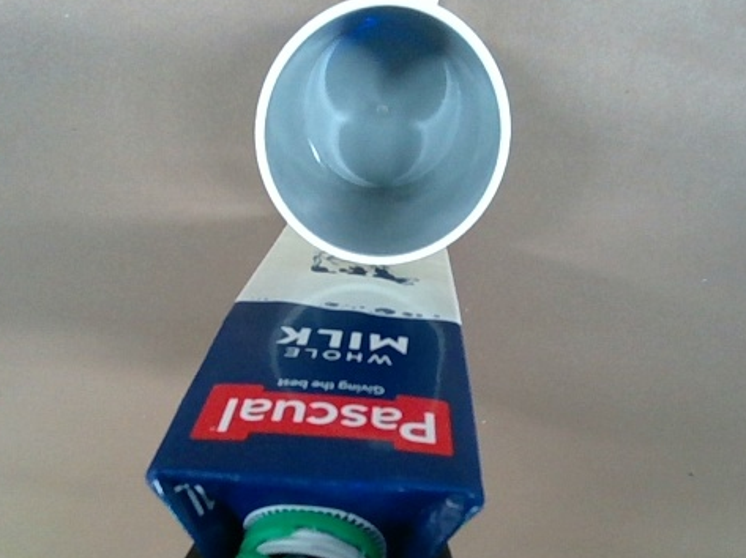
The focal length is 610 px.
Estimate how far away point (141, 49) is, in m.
0.274
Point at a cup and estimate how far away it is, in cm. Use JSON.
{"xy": [384, 126], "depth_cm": 28.1}
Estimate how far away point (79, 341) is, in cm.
34.2
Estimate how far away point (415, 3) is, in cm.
17.6
